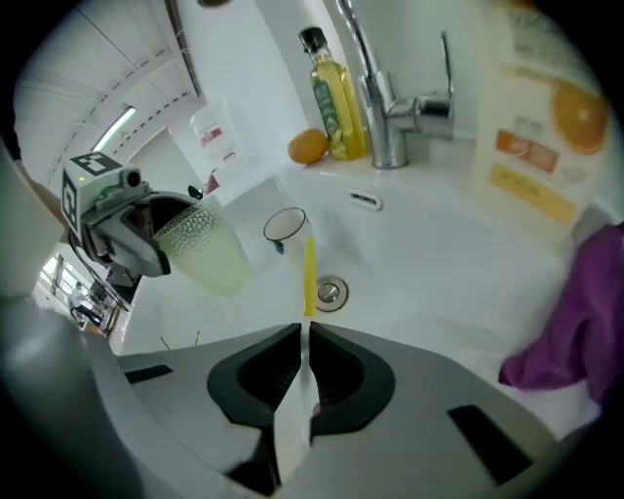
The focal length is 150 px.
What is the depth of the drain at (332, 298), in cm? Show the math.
Actual size ≈ 5.7 cm
Endpoints: (332, 276), (332, 311)
Size in pixels = 311 - 276 = 35 px
Distance = focal length × actual size / size in pixels = 150 × 5.7 / 35 = 24.4 cm
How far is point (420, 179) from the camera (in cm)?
12.1
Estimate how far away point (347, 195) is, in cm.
19.4
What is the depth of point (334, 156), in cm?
22.5
